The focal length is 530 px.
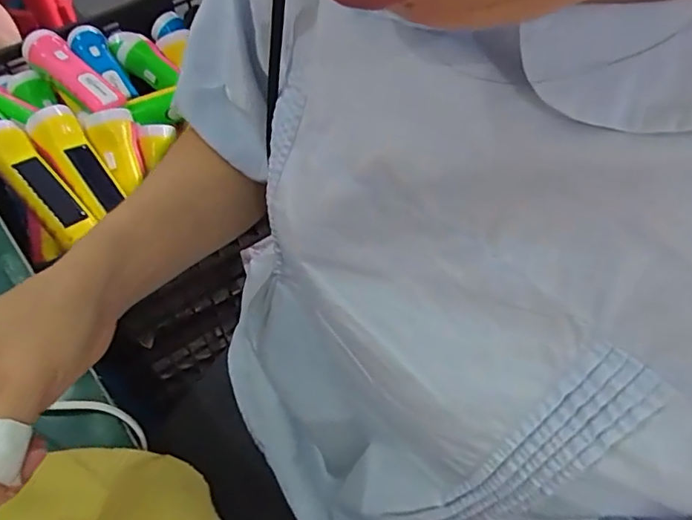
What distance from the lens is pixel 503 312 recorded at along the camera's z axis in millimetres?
204

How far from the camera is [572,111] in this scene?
0.14 meters

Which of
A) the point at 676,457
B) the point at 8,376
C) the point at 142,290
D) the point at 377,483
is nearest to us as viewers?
the point at 676,457

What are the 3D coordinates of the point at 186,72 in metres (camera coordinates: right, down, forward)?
(-0.110, -0.129, 0.352)

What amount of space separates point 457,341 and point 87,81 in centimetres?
55.8

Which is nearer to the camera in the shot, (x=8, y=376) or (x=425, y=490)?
(x=8, y=376)

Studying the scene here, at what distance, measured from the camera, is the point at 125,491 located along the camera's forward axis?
0.30 m

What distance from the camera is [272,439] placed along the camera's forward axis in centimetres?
43.5

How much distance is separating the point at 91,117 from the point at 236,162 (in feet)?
1.03

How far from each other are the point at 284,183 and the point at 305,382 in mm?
185

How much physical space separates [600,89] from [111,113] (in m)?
0.55

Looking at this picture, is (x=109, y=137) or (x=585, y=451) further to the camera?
(x=109, y=137)

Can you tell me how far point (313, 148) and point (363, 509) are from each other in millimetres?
254

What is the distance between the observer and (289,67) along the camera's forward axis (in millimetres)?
254

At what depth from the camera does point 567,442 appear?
202 mm

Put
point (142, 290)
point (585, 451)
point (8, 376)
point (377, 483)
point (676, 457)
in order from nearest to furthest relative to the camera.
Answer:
1. point (676, 457)
2. point (585, 451)
3. point (8, 376)
4. point (142, 290)
5. point (377, 483)

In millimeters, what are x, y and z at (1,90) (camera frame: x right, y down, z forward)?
(-462, -228, 668)

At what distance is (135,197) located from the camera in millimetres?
321

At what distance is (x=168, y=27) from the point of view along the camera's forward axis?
753 mm

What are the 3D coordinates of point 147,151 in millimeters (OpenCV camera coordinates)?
(-232, -127, 598)

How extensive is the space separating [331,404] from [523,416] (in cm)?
20.9

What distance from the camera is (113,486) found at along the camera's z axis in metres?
0.30

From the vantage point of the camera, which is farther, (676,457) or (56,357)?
(56,357)
